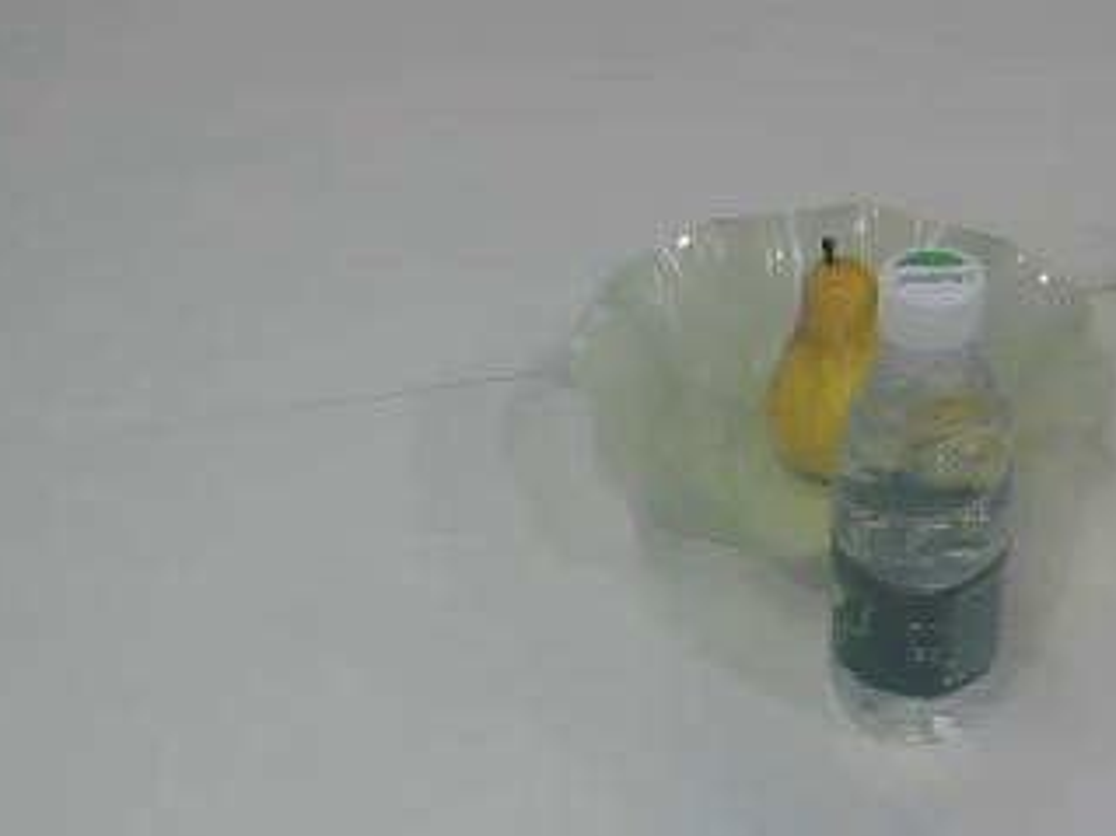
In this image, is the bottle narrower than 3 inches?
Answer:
Yes
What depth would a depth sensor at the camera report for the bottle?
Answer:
The estimated depth of the bottle from the camera is 20.9 inches.
